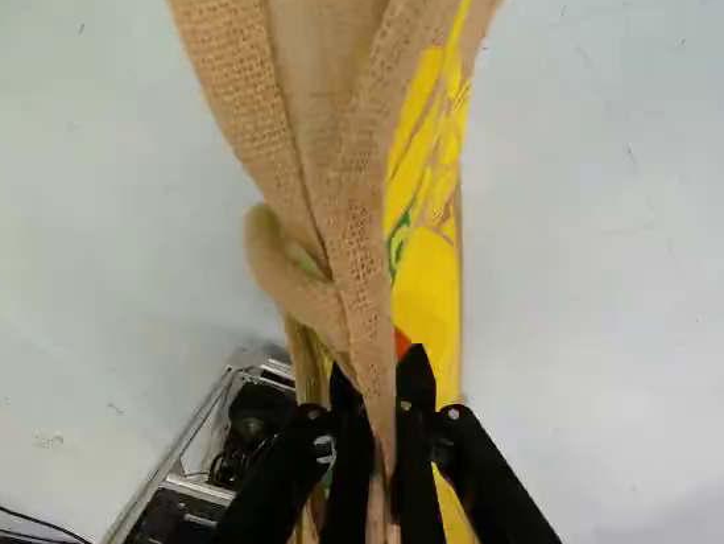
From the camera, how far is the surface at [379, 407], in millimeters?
124 mm
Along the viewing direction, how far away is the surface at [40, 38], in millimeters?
495 mm
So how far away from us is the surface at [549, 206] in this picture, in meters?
0.514 m
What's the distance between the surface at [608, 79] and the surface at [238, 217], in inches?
24.3 in
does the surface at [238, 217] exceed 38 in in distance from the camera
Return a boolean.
false
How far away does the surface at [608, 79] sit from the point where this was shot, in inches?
17.1 in
